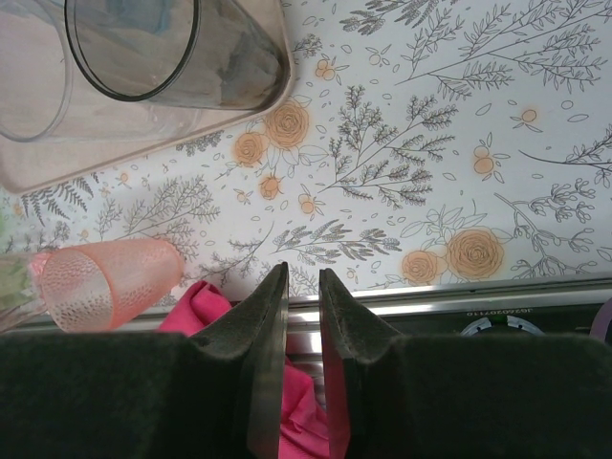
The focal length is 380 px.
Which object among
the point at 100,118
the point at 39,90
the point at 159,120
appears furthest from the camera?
the point at 159,120

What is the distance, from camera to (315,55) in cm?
29.8

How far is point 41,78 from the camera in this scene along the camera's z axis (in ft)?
0.70

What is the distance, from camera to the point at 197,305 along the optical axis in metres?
0.32

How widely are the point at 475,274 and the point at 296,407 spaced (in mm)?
182

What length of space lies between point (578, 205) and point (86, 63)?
0.32 metres

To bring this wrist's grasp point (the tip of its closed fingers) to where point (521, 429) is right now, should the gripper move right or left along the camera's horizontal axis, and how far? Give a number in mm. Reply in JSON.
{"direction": "right", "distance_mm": 19}

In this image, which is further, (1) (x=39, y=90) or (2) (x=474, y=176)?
(2) (x=474, y=176)

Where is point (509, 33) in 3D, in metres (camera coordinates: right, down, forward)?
(0.136, -0.131, 0.251)

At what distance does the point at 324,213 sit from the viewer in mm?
316

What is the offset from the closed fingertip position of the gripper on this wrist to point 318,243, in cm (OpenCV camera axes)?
(1.1, -0.6, 17.3)

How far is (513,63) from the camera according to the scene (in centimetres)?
25.3

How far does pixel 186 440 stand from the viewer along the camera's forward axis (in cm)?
3.7

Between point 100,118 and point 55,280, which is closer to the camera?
point 100,118

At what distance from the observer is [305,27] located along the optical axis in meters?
0.30

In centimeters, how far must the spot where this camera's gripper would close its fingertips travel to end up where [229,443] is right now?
9.5

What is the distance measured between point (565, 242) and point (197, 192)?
0.994ft

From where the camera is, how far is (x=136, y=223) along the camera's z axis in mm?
387

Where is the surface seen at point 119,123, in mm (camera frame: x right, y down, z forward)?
(-129, -71, 255)

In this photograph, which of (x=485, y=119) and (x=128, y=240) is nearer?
(x=485, y=119)

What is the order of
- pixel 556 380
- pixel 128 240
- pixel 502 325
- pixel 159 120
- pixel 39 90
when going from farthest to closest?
1. pixel 128 240
2. pixel 159 120
3. pixel 502 325
4. pixel 39 90
5. pixel 556 380

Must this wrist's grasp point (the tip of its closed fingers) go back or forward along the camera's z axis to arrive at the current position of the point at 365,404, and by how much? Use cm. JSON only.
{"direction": "back", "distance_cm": 9.8}

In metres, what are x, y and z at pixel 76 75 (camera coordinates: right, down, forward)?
(-0.126, -0.083, 0.203)

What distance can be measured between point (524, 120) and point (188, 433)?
28.8 centimetres

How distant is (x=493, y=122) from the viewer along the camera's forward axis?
263 mm

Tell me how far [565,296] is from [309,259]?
0.19 metres

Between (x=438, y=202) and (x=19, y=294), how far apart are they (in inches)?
16.59
